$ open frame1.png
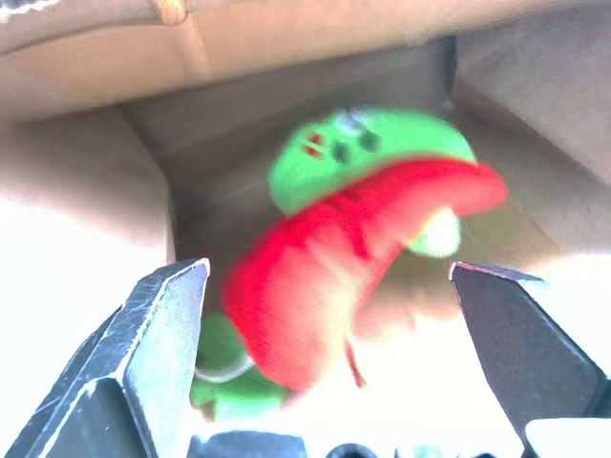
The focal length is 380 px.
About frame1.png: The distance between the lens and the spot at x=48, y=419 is 2.1 in.
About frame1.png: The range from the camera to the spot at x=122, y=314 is 2.8 in.
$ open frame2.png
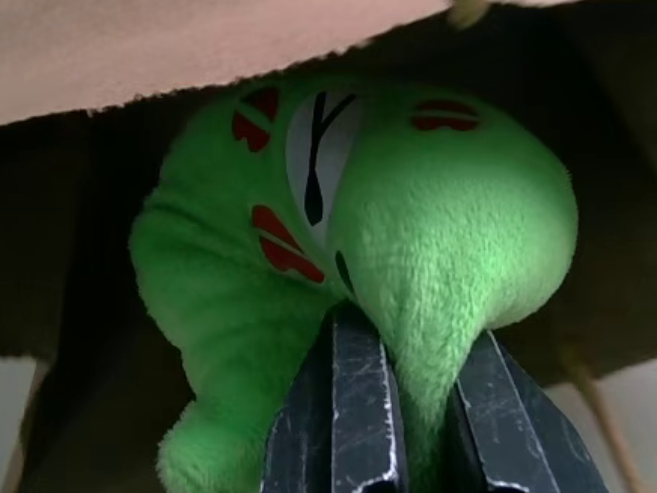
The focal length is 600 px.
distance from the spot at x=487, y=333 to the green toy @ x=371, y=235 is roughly 0.8 in
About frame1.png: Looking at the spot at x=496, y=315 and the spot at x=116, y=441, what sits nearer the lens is the spot at x=116, y=441.
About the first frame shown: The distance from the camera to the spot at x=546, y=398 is 2.8 in.
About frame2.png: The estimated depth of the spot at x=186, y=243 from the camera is 4.7 in.
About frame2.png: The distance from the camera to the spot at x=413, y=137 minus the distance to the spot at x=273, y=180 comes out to -0.8 in.
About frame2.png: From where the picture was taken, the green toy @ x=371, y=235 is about 3.0 in away.
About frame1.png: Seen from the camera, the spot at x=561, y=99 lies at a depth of 8.9 in.
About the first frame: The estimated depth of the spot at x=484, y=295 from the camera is 3.6 in.
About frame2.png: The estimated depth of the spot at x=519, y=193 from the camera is 3.2 in.
